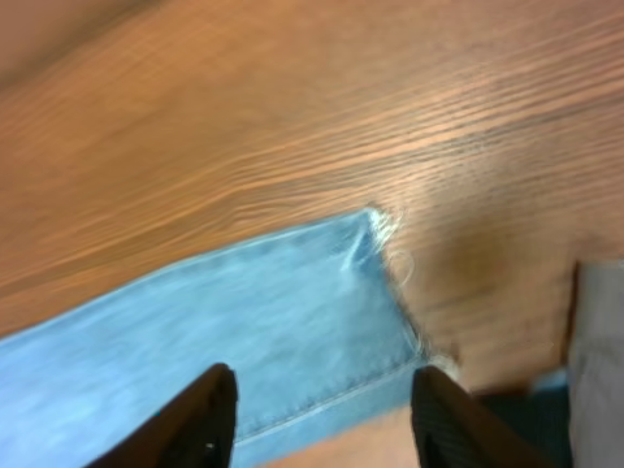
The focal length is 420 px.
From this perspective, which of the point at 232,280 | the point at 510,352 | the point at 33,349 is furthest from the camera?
the point at 33,349

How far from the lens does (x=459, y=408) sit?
0.070 metres

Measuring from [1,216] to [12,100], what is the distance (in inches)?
3.85

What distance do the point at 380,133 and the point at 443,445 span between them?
21.0cm

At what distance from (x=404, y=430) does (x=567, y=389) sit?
0.100 metres

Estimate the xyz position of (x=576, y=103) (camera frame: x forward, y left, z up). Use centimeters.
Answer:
(22.3, -14.4, 7.1)

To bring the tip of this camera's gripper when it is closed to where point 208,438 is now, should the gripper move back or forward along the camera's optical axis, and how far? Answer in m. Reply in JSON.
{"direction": "back", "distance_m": 0.018}

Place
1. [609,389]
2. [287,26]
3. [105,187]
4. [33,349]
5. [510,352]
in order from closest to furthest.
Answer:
[609,389]
[510,352]
[287,26]
[105,187]
[33,349]

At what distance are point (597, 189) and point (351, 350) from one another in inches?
6.75

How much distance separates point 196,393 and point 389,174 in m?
0.205

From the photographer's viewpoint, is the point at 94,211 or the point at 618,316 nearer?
the point at 618,316

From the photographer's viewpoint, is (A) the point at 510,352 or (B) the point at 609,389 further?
(A) the point at 510,352

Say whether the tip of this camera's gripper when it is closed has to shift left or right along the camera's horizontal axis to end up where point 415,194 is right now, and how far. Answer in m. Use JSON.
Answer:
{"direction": "right", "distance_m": 0.060}

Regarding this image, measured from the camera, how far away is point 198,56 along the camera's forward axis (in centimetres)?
29.3

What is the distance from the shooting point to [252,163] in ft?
0.940

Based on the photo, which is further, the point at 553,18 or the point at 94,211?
the point at 94,211

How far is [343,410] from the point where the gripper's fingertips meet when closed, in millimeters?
204

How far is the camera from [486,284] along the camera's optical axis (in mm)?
245

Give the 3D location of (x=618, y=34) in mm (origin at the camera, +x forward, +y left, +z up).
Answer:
(214, -160, 105)

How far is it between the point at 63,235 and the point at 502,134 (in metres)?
0.334

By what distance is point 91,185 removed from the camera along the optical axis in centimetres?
33.1

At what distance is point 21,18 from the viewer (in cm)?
30.0

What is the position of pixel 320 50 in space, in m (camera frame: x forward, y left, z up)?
(0.265, -0.005, 0.116)

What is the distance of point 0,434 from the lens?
0.386 m

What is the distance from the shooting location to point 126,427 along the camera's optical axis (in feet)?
1.115

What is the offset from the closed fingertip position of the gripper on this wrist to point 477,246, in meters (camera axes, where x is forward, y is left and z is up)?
(0.150, -0.095, 0.027)

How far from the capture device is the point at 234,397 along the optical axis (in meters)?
0.097
